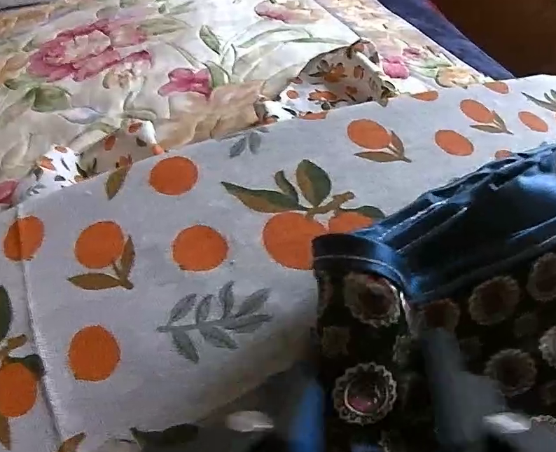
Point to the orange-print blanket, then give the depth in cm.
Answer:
(144, 298), 14.1 cm

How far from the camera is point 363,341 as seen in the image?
0.104 metres

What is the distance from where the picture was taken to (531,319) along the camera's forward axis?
0.365 ft

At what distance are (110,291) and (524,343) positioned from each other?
13.5cm

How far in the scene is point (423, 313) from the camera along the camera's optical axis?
0.112 meters

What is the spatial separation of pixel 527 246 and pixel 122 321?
5.12 inches

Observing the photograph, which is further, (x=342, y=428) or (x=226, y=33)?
(x=226, y=33)

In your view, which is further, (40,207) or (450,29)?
(450,29)

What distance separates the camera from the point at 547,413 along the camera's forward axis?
0.335 feet

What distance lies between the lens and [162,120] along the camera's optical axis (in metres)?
0.609

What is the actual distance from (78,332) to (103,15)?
3.109 feet

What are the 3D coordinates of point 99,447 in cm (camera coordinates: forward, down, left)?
(10.9, 6.3, 5.6)

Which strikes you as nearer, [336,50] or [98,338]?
[98,338]

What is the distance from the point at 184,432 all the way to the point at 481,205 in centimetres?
11.0

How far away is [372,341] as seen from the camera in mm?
103

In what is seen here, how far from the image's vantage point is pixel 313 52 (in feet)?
2.453

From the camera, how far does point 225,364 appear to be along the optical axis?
12.7cm

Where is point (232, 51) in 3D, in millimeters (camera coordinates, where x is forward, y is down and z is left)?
(740, -311, 93)
